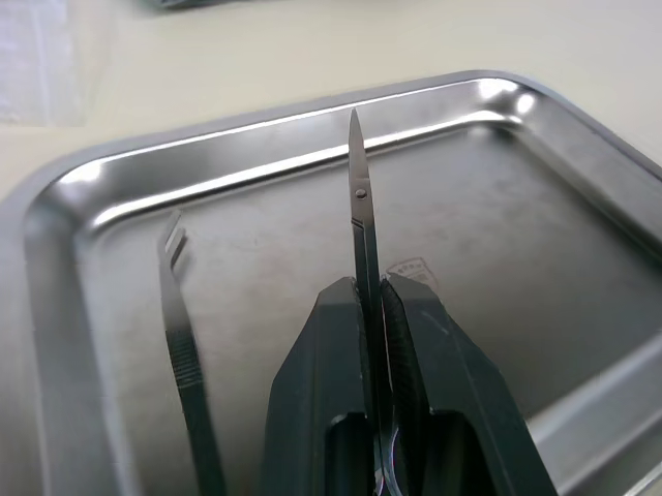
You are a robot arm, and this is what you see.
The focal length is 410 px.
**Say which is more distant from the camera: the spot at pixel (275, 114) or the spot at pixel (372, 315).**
spot at pixel (275, 114)

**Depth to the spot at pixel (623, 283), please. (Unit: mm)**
186

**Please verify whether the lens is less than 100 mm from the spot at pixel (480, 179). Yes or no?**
No.

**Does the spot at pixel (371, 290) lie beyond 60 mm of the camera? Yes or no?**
Yes.

